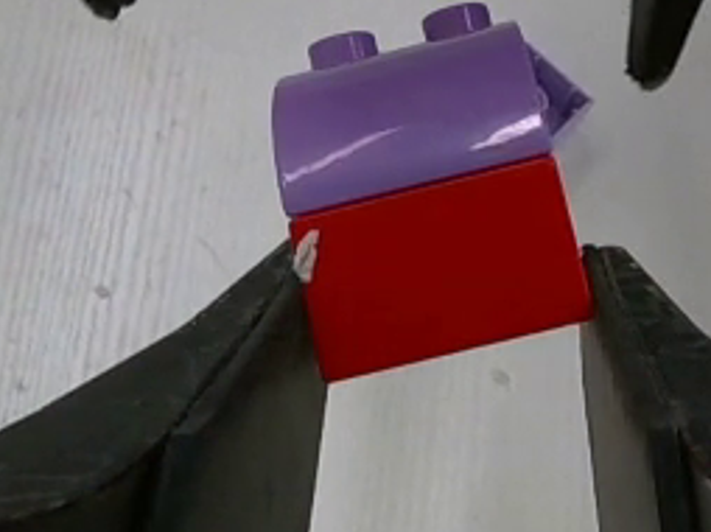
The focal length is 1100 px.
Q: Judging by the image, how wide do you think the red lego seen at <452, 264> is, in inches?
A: About 0.7in.
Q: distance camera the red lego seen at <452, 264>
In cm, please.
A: About 12.5cm.
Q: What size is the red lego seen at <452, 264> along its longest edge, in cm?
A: About 3.1cm.
